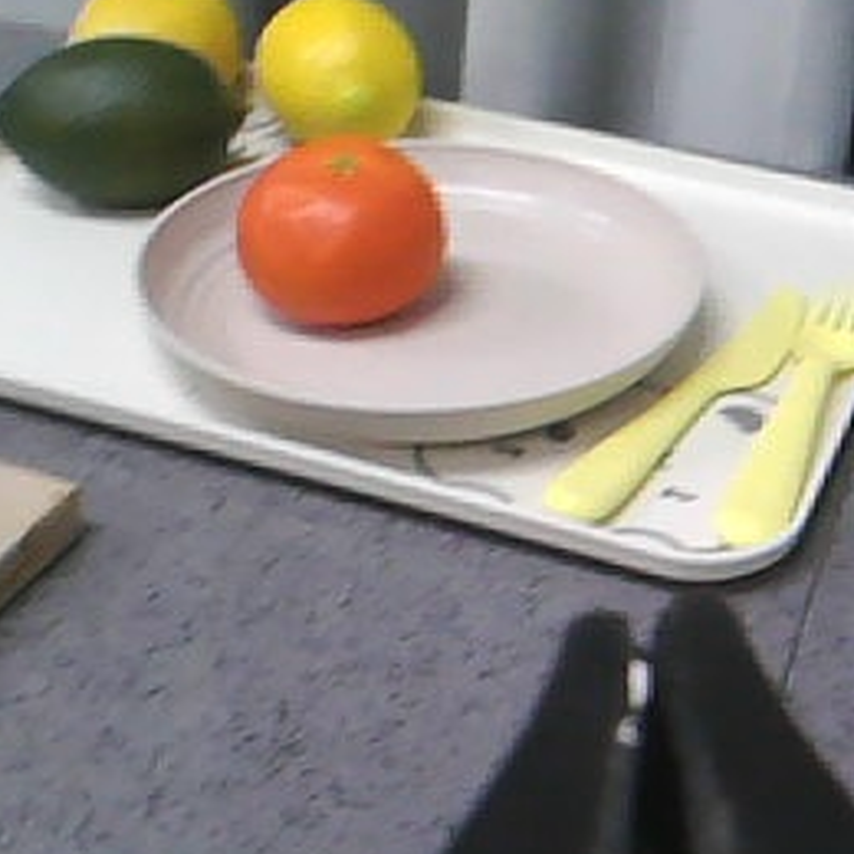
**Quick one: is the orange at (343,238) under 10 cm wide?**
yes

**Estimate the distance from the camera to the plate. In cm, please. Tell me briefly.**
About 61.3 cm.

